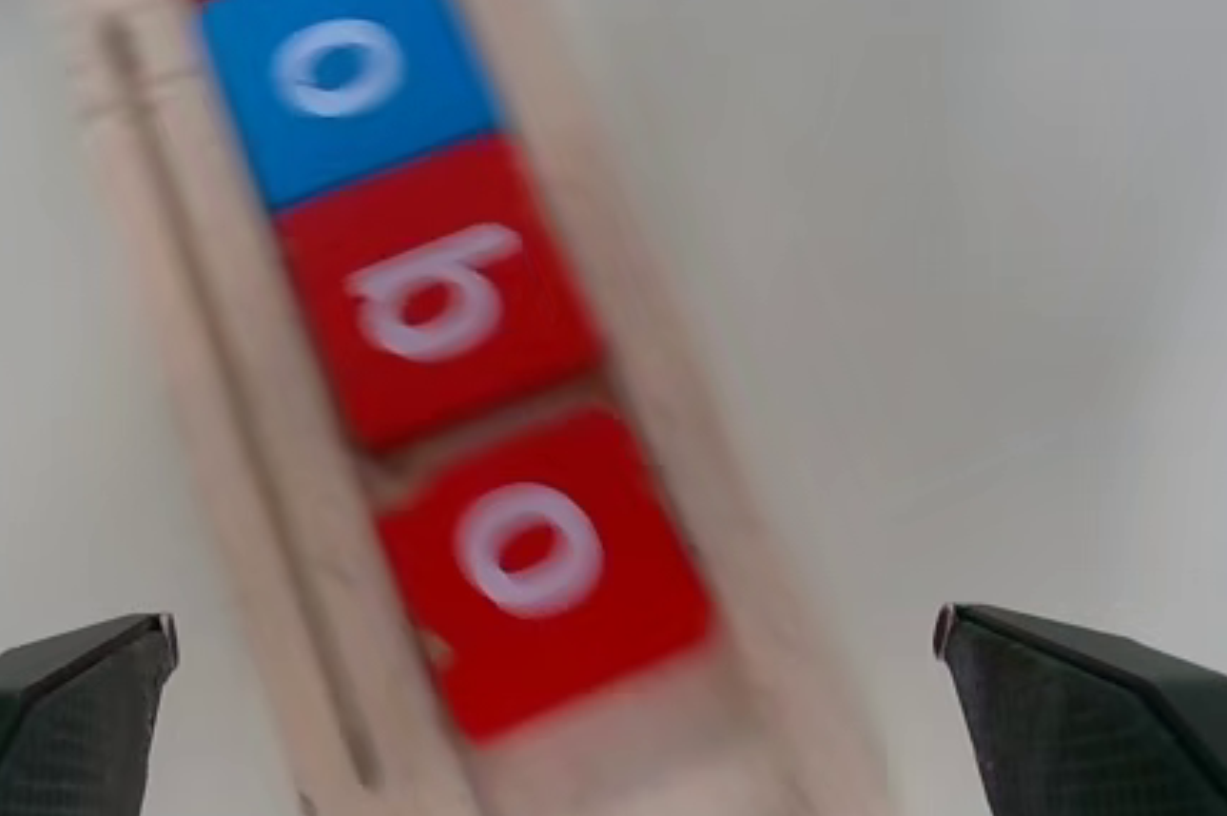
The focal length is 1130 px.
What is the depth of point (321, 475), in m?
0.12
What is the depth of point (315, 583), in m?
0.12
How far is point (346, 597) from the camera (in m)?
0.12
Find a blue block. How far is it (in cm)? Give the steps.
Location: (340, 55)
Endpoints: (232, 107), (456, 23)
Span in pixels = √((456 − 232)² + (107 − 23)²) = 239 px
Real span ≈ 2.9 cm
Depth = focal length × real span ÷ span in pixels = 1130 × 2.9 ÷ 239 = 13.7 cm
